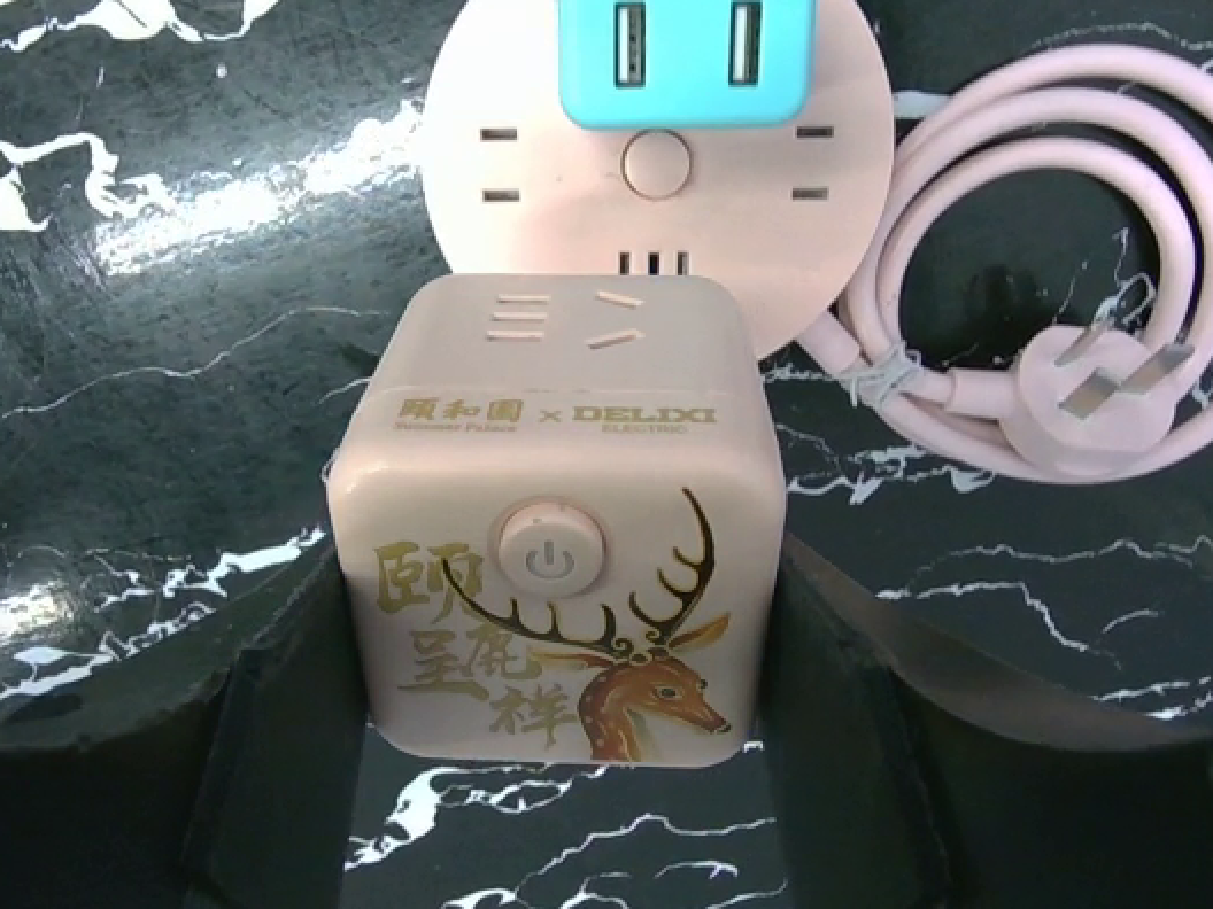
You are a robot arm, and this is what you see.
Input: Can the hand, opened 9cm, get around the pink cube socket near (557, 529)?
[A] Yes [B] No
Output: A
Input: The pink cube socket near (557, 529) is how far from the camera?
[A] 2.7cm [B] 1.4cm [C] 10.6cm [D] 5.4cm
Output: C
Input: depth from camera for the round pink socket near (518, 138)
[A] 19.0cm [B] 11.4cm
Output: A
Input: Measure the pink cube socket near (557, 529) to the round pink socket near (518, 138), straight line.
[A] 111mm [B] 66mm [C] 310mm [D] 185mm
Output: A
